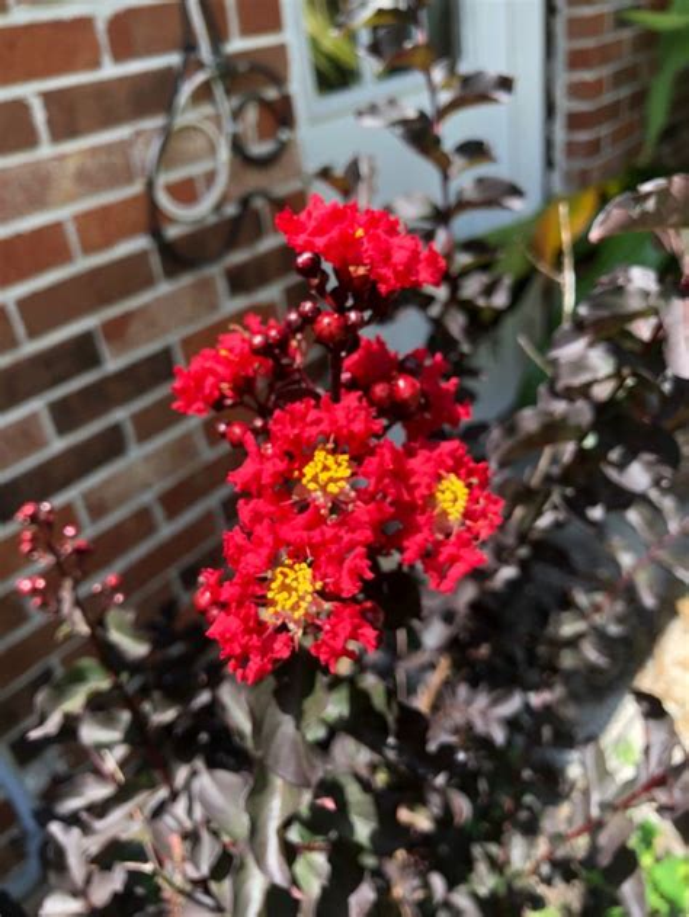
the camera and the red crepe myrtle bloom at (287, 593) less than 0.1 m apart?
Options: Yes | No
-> No
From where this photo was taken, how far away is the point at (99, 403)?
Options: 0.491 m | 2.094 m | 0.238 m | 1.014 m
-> 0.491 m
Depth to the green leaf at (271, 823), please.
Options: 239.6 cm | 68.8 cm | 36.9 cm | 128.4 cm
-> 36.9 cm
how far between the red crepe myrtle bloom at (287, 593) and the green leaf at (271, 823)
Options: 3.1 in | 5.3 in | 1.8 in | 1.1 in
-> 3.1 in
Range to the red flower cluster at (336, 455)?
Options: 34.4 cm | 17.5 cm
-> 34.4 cm
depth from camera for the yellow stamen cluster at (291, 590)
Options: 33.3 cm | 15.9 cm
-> 33.3 cm
